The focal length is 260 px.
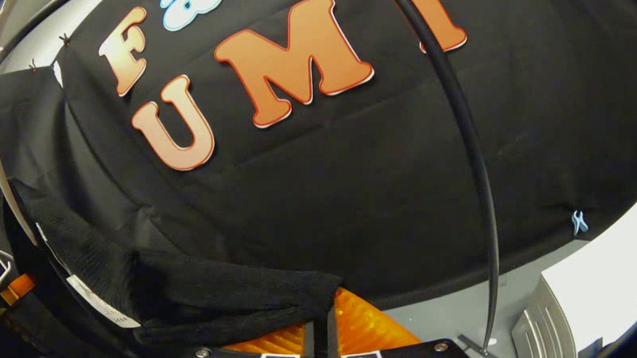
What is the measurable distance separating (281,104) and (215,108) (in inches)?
8.88

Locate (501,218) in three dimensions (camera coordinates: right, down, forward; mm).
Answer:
(715, 184, 791)

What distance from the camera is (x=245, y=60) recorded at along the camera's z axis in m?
0.673

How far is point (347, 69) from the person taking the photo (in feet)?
2.157

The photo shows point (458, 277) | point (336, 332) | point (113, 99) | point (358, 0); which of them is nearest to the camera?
point (336, 332)

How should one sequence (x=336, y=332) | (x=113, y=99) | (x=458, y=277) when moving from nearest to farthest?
(x=336, y=332) < (x=113, y=99) < (x=458, y=277)

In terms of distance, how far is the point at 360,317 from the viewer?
0.333 ft

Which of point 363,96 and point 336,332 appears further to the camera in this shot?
point 363,96

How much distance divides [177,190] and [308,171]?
1.864 ft

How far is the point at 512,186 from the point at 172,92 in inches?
50.17

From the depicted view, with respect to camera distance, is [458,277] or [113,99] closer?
[113,99]

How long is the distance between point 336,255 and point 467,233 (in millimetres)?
529

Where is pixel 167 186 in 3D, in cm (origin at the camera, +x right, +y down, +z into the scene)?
(-63.4, 4.2, 93.0)

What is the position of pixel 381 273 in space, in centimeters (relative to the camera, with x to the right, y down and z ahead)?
(26.5, 45.2, 98.1)

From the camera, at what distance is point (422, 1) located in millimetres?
526

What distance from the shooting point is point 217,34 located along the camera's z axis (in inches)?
25.33

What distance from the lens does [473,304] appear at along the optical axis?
884mm

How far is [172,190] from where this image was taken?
0.939 metres

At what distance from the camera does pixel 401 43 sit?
1.975ft

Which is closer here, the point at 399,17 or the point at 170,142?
the point at 399,17

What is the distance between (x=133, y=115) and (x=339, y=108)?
80.8cm

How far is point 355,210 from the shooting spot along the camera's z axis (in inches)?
33.65

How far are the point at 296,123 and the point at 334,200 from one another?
1.024ft
